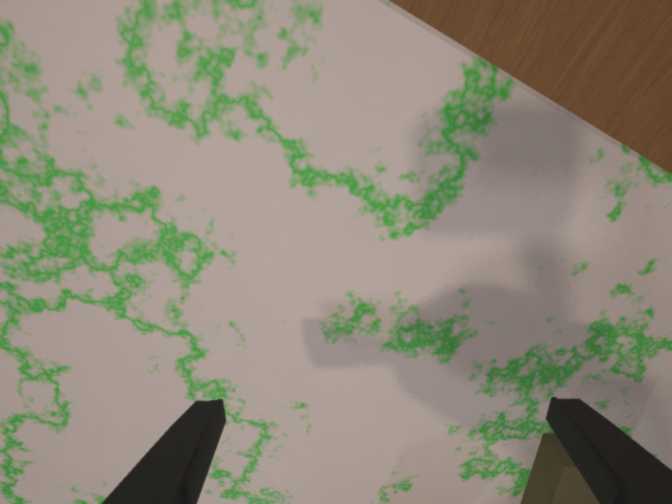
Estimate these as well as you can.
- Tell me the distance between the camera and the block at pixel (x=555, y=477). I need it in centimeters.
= 17.3
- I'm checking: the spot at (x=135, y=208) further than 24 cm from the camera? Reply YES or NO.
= NO
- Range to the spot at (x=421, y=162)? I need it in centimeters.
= 12.6
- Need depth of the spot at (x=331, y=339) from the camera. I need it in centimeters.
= 15.5
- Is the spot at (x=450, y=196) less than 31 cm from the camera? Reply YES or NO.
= YES
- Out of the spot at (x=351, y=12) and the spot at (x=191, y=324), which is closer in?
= spot at (x=351, y=12)
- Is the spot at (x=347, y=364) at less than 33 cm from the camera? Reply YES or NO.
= YES
